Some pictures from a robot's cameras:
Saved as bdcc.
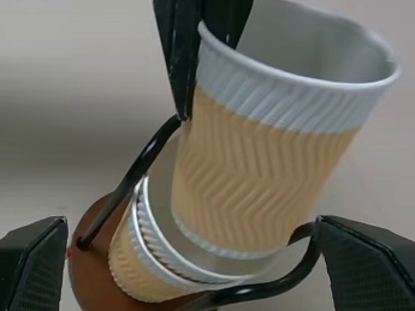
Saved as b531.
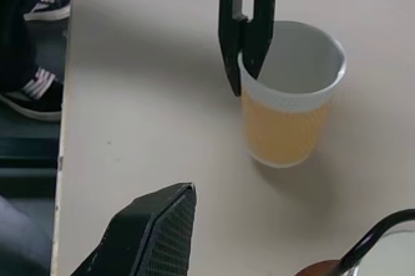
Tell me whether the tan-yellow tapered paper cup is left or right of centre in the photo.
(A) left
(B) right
B
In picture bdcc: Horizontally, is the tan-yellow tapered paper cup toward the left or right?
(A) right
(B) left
A
